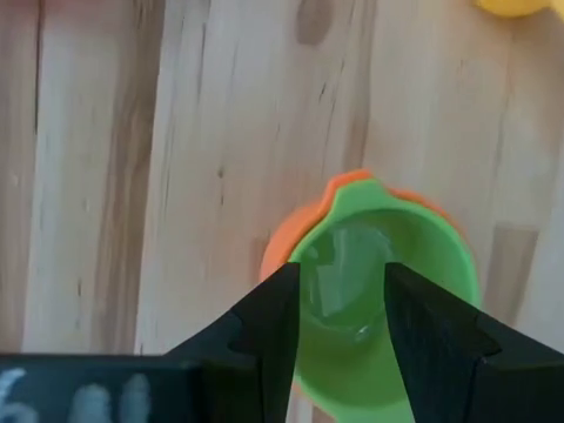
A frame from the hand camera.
Query: Which is the far one, the surface at (250, 221) or the surface at (471, 348)?
Result: the surface at (250, 221)
Query: Hey, which is nearer the camera, the surface at (442, 257) or the surface at (336, 269)?
Result: the surface at (442, 257)
Query: please estimate depth for the surface at (487, 166)
Measure in centimetres. A rough figure will do.
Result: around 20 centimetres
Query: What distance is there between the surface at (240, 88) and the surface at (250, 221) in centimetres? A rough figure will do.
Result: around 6 centimetres
Query: the depth at the surface at (84, 196) in centimetres? A rough figure will do.
Result: around 17 centimetres
Query: I'm checking: the surface at (240, 88) further than 8 centimetres from the camera? Reply YES or NO.
Result: YES
